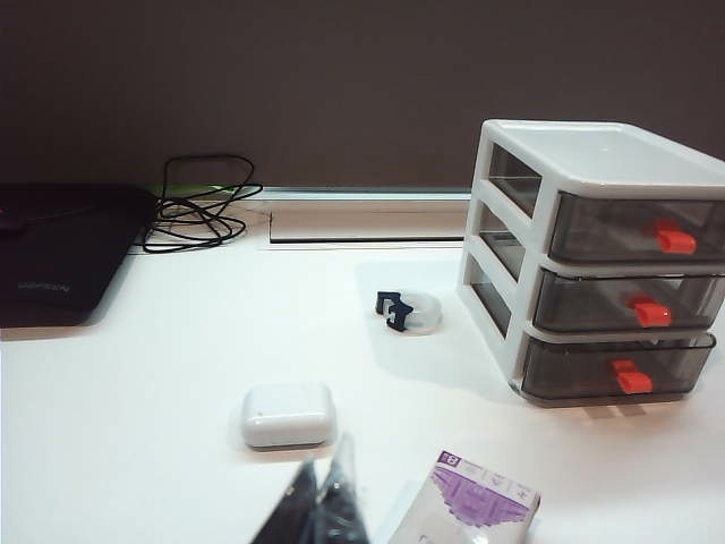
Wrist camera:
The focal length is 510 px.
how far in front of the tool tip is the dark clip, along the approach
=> 291 millimeters.
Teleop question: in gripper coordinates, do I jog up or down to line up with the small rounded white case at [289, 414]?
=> Down.
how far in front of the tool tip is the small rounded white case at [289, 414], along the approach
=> 159 millimeters.
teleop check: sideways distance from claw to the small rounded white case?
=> Left: 41 millimeters.
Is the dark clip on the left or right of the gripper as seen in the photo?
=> Right.
